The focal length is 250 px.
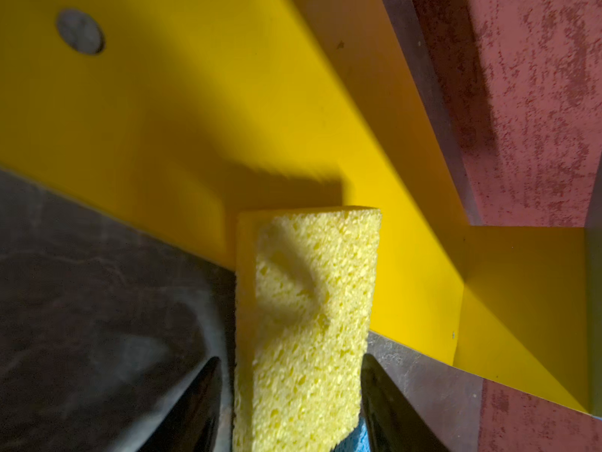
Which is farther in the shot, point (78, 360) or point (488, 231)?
point (488, 231)

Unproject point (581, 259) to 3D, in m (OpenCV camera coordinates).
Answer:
(0.340, 0.037, 0.320)

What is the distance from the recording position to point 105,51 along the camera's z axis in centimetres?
6.8

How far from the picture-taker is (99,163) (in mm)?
71

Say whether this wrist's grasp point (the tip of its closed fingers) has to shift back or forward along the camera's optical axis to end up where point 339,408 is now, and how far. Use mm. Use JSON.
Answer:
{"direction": "forward", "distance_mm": 27}

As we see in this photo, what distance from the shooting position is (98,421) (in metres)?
0.076

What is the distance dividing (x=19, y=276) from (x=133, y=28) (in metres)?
0.071

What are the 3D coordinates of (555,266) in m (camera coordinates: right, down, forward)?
(0.320, 0.047, 0.331)

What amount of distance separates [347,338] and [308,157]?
84 millimetres

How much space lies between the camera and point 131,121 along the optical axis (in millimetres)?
75

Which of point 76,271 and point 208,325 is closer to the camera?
point 76,271

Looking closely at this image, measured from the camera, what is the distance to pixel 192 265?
9.6 centimetres

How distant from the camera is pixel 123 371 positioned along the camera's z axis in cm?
8.0

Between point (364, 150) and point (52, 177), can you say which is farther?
point (364, 150)

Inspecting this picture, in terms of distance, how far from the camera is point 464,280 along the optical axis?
388mm

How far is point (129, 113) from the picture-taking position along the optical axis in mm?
74

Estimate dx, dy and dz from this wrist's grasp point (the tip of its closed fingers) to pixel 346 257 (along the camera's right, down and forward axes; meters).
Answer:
(0.024, -0.036, 0.020)

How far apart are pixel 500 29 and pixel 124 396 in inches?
16.64

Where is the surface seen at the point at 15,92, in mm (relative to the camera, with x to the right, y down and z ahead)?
(-68, -30, 57)

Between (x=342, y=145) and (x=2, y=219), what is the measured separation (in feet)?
0.454

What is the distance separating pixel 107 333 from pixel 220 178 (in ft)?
0.195

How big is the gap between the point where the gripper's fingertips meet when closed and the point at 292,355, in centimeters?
0.6

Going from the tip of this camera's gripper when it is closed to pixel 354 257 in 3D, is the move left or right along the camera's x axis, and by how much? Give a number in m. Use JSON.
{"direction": "right", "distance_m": 0.028}

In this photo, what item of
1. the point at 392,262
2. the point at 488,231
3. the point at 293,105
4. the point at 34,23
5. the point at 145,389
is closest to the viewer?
the point at 34,23

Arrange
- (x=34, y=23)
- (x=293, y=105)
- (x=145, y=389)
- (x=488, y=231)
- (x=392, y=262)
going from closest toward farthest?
(x=34, y=23)
(x=145, y=389)
(x=293, y=105)
(x=392, y=262)
(x=488, y=231)

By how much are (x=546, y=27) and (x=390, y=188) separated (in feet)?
0.845

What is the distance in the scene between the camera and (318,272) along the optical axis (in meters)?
0.105
